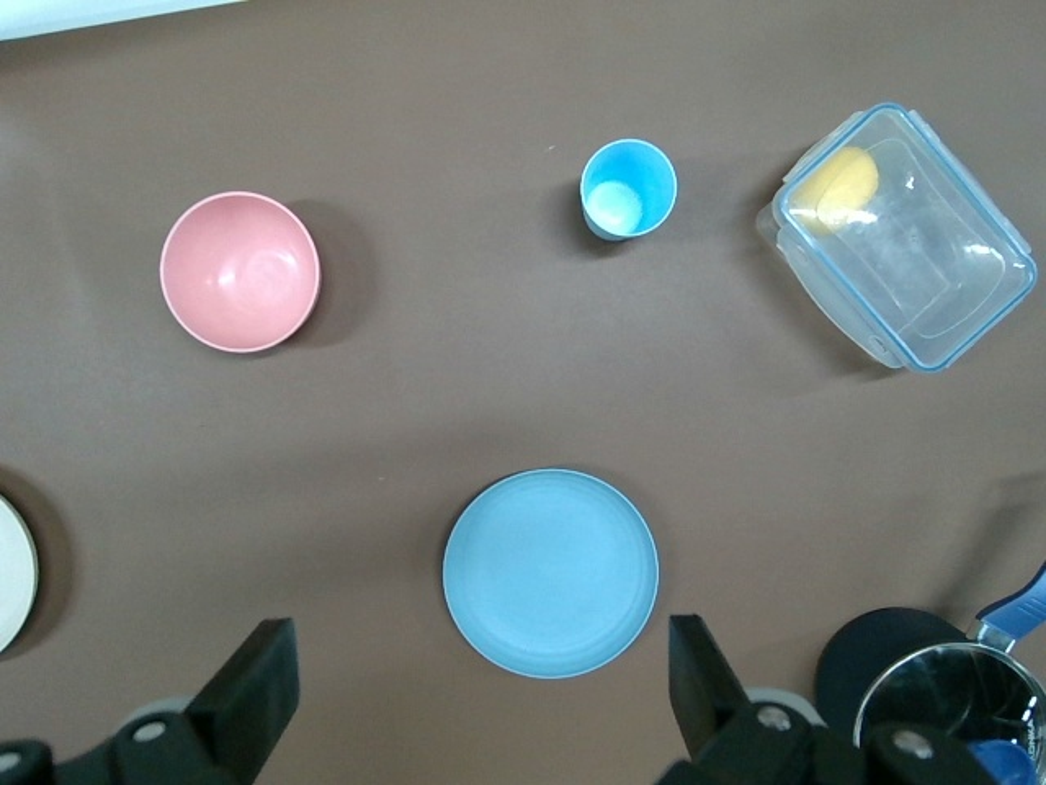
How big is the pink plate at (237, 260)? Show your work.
Real size: about 13.3 cm
Edge pixels: (183, 215), (296, 328)
Size in pixels = sqrt((296 - 183)^2 + (328 - 215)^2) = 160 px
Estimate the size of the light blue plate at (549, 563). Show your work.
Real size: about 20.1 cm
Edge pixels: (443, 574), (657, 574)
Size in pixels = 657 - 443 = 214 px
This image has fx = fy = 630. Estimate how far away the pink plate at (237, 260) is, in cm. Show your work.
Distance from the camera = focal length * real size / size in pixels = 630 * 13.3 / 160 = 52.4 cm
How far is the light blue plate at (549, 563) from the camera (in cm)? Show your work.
Distance from the camera = focal length * real size / size in pixels = 630 * 20.1 / 214 = 59.2 cm
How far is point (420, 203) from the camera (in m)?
0.579
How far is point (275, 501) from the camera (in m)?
0.600
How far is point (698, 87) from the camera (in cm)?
57.0
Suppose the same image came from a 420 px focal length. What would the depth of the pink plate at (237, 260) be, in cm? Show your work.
Distance from the camera = focal length * real size / size in pixels = 420 * 13.3 / 160 = 34.9 cm
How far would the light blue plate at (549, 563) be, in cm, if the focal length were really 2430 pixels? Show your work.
Distance from the camera = focal length * real size / size in pixels = 2430 * 20.1 / 214 = 228.2 cm
